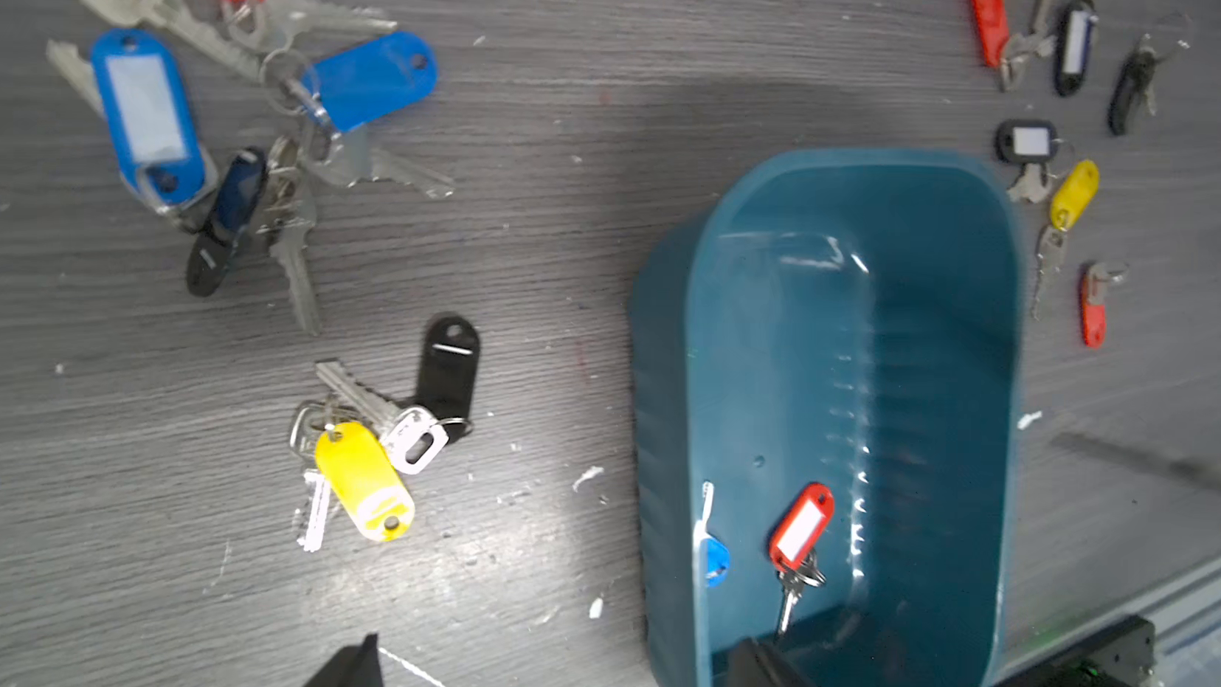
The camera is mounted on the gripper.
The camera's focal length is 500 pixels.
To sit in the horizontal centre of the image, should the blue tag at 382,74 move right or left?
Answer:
right
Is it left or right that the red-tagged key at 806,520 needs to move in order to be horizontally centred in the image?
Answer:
left
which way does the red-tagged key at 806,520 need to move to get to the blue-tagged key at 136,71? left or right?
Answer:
left
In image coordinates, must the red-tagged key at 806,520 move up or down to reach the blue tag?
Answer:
up
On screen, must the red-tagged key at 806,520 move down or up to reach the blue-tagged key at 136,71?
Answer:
up
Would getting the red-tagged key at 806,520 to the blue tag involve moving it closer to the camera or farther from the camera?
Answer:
closer
